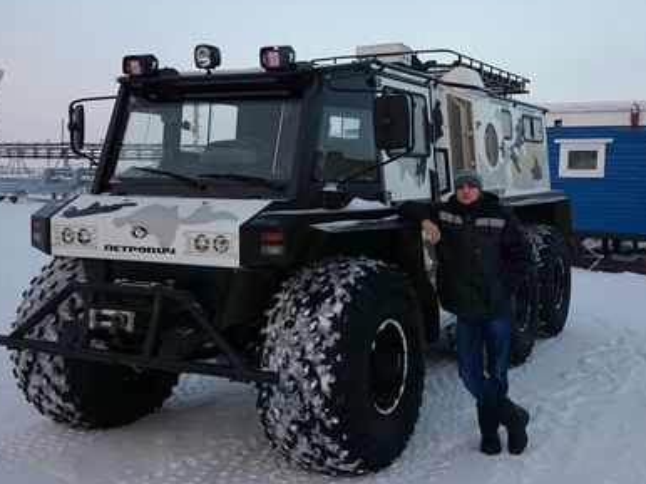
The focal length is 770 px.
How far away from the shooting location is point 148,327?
4.45m

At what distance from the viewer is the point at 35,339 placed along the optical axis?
15.5 ft

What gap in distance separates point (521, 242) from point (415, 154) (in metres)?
1.21

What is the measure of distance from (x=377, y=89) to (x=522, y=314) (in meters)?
3.10

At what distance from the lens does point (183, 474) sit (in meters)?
4.51

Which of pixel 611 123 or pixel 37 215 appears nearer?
pixel 37 215

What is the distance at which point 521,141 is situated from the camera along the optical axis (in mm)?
8056

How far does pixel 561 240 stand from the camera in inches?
326

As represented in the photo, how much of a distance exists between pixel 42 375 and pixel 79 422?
0.40 metres

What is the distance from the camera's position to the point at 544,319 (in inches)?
313

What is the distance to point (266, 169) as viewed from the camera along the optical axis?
4699 millimetres

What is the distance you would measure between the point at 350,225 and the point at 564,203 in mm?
5143

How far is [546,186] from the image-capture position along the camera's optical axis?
8.82 meters

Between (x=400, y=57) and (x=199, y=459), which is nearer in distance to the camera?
(x=199, y=459)

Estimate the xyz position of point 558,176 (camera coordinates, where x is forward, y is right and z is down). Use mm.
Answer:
(15555, 4831, -1341)

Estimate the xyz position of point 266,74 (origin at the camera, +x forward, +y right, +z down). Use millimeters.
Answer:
(4773, -345, -1036)

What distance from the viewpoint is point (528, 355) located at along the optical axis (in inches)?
277

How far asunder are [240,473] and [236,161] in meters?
1.85

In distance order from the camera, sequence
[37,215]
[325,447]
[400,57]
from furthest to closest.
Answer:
[400,57] → [37,215] → [325,447]

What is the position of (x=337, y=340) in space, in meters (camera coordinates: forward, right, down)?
(4.12, 0.08, 0.52)

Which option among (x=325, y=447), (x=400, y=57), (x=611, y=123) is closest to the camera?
(x=325, y=447)

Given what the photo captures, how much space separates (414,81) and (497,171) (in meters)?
1.98
